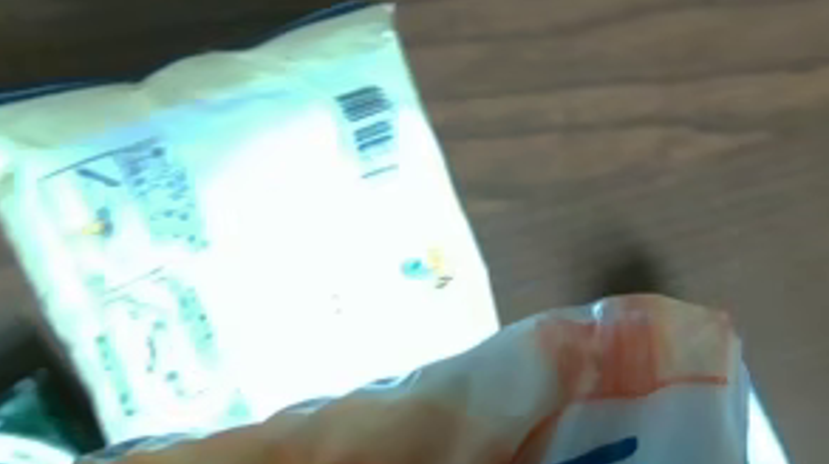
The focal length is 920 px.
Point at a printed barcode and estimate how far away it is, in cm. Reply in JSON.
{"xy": [366, 106], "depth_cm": 24.4}
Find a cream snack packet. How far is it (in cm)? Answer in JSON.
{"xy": [222, 193], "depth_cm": 22.4}
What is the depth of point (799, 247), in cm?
33.6
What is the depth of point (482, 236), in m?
0.303
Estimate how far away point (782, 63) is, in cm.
33.2
